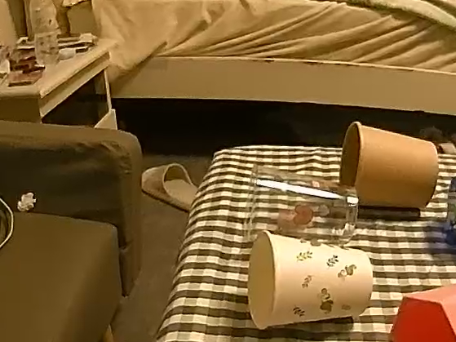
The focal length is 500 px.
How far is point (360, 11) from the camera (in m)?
1.378
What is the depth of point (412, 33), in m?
1.379
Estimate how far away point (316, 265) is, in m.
0.352
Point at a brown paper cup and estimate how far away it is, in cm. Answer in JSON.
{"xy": [391, 170], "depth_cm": 47.8}
